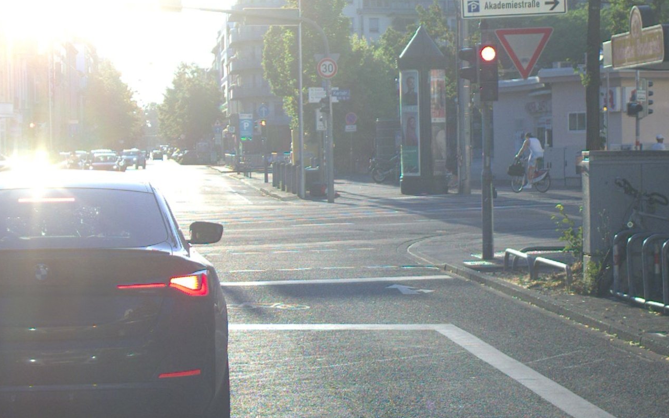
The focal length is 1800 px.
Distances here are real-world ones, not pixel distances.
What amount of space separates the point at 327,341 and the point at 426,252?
1337 centimetres

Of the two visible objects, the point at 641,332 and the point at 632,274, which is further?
the point at 632,274

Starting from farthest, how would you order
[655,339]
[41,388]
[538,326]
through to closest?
[538,326] > [655,339] > [41,388]

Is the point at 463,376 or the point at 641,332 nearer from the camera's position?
the point at 463,376

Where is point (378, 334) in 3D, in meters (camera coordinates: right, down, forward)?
(0.38, 1.09, 15.68)

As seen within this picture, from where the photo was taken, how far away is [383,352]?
1417 cm

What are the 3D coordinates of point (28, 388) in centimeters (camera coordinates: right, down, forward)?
(-141, 82, 824)

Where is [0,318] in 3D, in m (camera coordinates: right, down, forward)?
(-1.54, 0.50, 8.27)

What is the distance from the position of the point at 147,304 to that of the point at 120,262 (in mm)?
237

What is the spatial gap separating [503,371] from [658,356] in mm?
1724

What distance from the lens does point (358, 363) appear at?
43.9 ft

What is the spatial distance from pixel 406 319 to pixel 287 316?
1.15 meters

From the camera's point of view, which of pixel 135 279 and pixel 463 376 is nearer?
pixel 135 279

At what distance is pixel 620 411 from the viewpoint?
1099 centimetres

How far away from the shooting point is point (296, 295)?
19.6 meters

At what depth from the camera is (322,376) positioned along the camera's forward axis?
40.9 ft

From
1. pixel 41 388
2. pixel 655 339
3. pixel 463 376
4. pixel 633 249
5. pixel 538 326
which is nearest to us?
pixel 41 388

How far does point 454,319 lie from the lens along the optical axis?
56.3 ft

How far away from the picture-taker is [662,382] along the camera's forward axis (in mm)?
12406

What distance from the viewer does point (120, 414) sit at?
8.53m

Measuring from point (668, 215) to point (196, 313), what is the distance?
1101 cm

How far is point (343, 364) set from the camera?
1333 centimetres

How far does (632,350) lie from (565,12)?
38.5 ft
